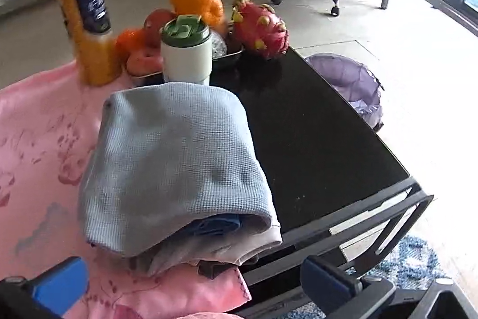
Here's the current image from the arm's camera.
Toward the grey-blue cloth seen at (x=176, y=166): must the orange juice bottle shift left or right in the frame? Answer in JSON.

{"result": "right"}

Is the width of the grey-blue cloth seen at (x=176, y=166) too great for fingers that open to 0.4 metres? Answer in JSON.

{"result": false}

In this photo, with respect to the green lid, does the orange juice bottle appear left or right? Answer in JSON.

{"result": "left"}

